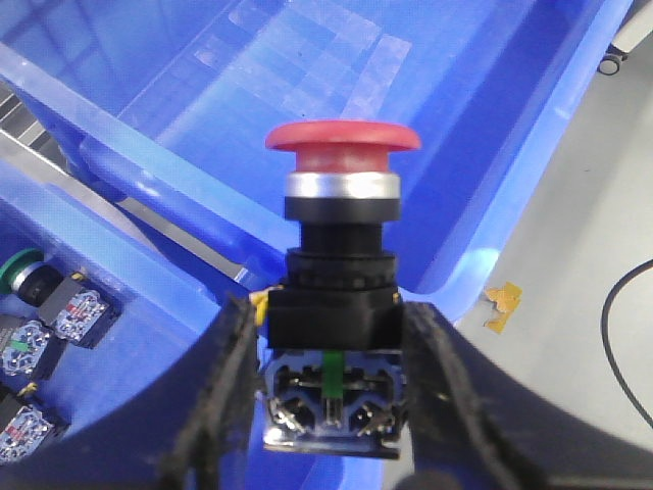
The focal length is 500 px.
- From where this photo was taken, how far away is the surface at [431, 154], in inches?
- The surface at [431, 154] sits about 17.6 in away.
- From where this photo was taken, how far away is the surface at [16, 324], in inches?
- The surface at [16, 324] sits about 13.3 in away.
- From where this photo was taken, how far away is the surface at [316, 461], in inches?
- The surface at [316, 461] sits about 13.6 in away.
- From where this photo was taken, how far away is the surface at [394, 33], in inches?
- The surface at [394, 33] sits about 19.6 in away.
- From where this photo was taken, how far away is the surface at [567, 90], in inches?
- The surface at [567, 90] sits about 11.0 in away.
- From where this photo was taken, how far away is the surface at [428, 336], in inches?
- The surface at [428, 336] sits about 3.8 in away.
